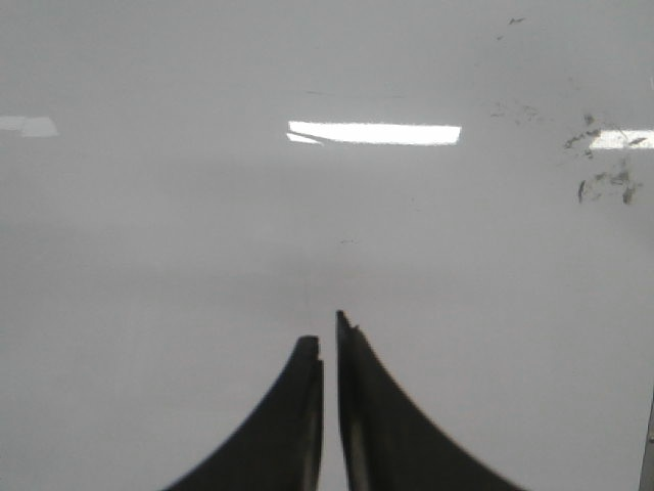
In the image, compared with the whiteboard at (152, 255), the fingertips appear lower.
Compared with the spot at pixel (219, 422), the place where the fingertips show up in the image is higher.
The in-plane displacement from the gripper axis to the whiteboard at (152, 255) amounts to 12.3 cm left and 6.5 cm down.
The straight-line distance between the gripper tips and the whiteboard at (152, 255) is 26.2 cm.
